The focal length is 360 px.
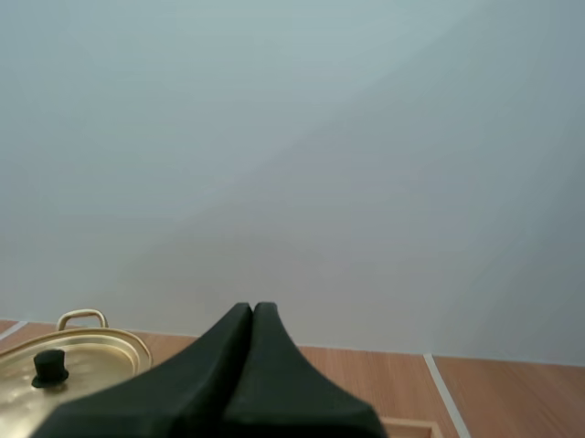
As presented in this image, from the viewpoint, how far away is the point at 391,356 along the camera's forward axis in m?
0.498

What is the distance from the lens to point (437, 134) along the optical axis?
1.396 ft

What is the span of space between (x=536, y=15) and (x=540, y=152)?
153 millimetres

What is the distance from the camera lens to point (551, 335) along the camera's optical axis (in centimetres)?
47.9

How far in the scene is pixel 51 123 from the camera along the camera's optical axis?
1.500ft

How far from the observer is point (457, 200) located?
1.453 feet

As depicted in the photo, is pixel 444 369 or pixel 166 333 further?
pixel 166 333

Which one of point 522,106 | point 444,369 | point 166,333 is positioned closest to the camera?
point 522,106

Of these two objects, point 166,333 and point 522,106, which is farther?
point 166,333

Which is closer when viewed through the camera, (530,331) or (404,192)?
(404,192)

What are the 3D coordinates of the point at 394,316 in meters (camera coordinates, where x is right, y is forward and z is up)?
(0.139, 0.493, -0.131)

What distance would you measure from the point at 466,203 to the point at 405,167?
9.1 centimetres

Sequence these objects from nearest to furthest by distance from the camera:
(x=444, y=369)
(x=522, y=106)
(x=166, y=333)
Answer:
(x=522, y=106) → (x=444, y=369) → (x=166, y=333)

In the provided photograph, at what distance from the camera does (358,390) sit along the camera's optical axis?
0.428 meters

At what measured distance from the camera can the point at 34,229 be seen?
1.649 feet

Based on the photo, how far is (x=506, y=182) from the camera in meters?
0.432

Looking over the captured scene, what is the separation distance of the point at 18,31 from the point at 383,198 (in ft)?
1.623

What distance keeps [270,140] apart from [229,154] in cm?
5.5

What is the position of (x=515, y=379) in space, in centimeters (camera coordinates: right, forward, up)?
(28.8, 45.6, -20.4)

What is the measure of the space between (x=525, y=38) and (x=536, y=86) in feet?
0.178

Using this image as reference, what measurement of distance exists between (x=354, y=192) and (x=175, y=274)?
0.275 m

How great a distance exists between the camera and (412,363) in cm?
48.3

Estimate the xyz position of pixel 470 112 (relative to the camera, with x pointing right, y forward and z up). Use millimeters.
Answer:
(208, 417, 131)
